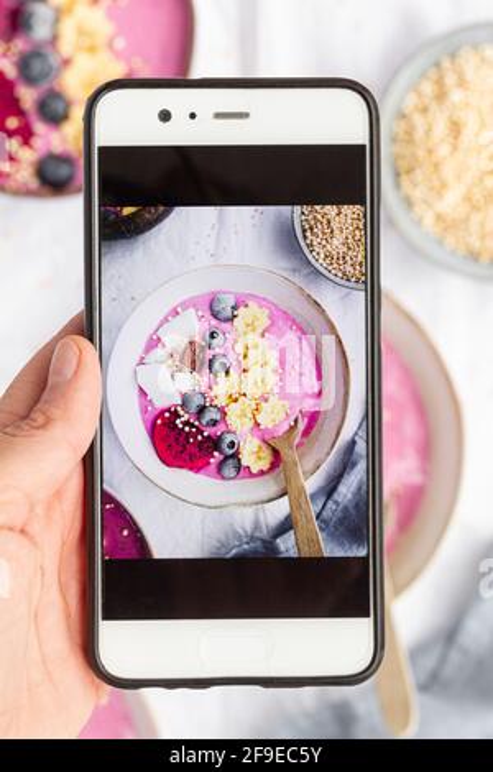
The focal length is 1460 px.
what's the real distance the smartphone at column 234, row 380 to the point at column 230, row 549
0.043 metres.

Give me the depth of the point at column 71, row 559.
0.379 metres.

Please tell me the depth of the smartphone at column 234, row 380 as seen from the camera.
0.370 metres.

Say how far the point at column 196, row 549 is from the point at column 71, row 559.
0.034 metres.

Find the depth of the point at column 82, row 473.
0.377 metres.

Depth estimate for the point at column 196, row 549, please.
0.370 metres.

